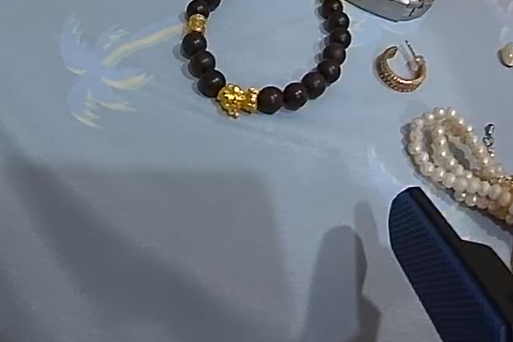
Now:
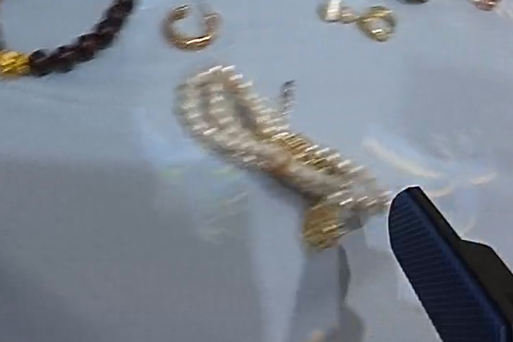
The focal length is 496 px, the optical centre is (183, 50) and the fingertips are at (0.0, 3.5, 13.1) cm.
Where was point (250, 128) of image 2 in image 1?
[476, 170]
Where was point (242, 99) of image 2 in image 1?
[467, 142]
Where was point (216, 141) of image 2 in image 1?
[446, 182]
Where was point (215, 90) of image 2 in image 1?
[441, 133]
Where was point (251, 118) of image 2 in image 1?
[477, 161]
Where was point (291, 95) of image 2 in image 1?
[492, 138]
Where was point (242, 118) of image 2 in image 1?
[468, 160]
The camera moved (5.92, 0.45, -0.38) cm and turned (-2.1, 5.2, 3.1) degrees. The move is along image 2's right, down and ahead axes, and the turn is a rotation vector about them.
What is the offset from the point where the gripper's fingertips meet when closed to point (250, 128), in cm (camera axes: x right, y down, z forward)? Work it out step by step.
Same point in image 1: (476, 170)
Lens distortion: too large to triangulate
Depth by eye ≈ 14.2 cm
Right of the camera = (x - centre x) * depth / focal length = (250 - 183) * 14.2 / 496 = 1.9 cm
Down from the camera = (y - centre y) * depth / focal length = (128 - 50) * 14.2 / 496 = 2.2 cm
From the fingertips = (right, down, depth) - fingertips = (1.9, 2.2, 14.2) - (0.0, 3.5, 13.1) = (1.9, -1.3, 1.1) cm
If I closed now, would that point be between the fingertips? maybe
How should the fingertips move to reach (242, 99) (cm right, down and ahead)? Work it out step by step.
Same point in image 1: (467, 142)
Lens distortion: too large to triangulate
Depth by eye ≈ 14.6 cm
Right of the camera = (x - centre x) * depth / focal length = (242 - 183) * 14.6 / 496 = 1.7 cm
Down from the camera = (y - centre y) * depth / focal length = (99 - 50) * 14.6 / 496 = 1.4 cm
From the fingertips = (right, down, depth) - fingertips = (1.7, 1.4, 14.6) - (0.0, 3.5, 13.1) = (1.7, -2.1, 1.5) cm
If I closed now, would that point be between the fingertips? no
